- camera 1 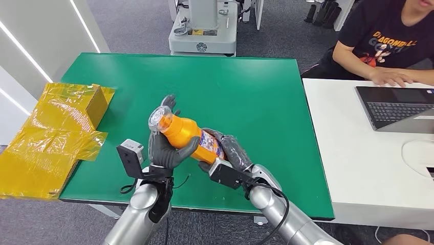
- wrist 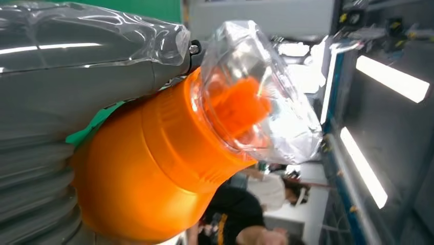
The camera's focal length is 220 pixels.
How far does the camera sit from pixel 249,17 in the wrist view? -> 1.42 meters.
